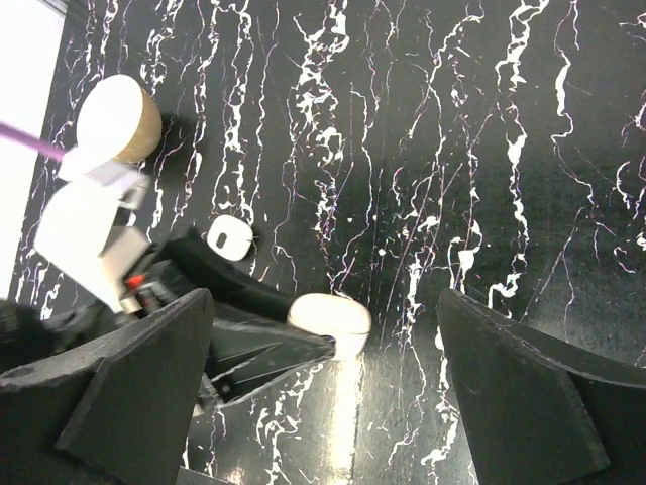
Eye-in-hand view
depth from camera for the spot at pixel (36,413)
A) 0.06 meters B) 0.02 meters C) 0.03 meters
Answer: A
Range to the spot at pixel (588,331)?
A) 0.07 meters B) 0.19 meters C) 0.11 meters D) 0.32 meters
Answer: D
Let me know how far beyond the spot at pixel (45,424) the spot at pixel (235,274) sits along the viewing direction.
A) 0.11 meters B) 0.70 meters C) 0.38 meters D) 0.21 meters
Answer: D
